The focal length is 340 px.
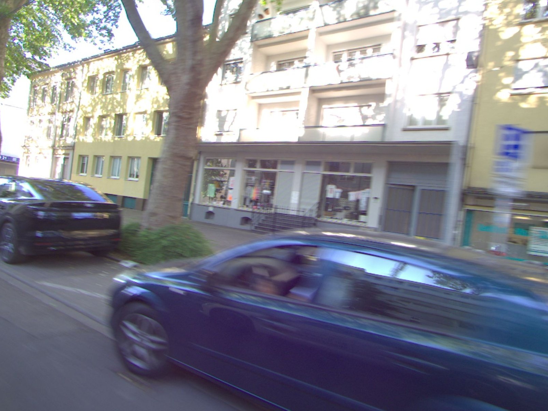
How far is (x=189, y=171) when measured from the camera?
8.42 meters

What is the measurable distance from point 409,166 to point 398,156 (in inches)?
25.6

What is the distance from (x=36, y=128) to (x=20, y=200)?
38576 mm

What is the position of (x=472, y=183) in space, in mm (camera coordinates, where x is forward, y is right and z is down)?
(13502, 8079, -853)

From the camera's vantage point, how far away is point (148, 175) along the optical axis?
25902 mm

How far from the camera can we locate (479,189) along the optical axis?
13040mm

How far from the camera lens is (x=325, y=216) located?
17336 mm

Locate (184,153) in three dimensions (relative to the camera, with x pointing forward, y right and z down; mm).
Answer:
(8083, -2097, -1166)

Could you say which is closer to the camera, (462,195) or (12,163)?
(462,195)

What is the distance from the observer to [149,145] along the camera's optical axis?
2575 cm

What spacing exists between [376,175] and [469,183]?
12.6 ft

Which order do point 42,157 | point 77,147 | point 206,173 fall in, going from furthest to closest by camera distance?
point 42,157 > point 77,147 > point 206,173

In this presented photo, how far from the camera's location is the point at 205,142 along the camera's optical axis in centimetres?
2261

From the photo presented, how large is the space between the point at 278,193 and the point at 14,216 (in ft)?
44.5

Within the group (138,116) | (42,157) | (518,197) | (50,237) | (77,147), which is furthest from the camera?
(42,157)

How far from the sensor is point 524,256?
12.7 meters

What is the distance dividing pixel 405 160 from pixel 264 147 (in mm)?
7161

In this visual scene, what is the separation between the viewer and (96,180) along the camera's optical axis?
97.4ft

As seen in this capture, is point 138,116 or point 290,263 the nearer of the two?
point 290,263

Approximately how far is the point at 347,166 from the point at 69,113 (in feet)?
92.9

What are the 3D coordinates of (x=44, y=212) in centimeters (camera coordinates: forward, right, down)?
(602, -400, 12)

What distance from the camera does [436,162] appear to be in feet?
46.4

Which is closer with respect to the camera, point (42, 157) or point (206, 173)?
point (206, 173)
